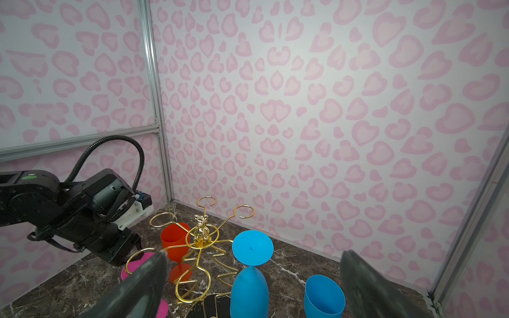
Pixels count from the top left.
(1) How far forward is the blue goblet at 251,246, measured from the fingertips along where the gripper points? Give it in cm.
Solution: around 16.5 centimetres
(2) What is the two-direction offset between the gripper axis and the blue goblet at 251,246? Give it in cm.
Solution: right: 0.1 centimetres and down: 19.5 centimetres
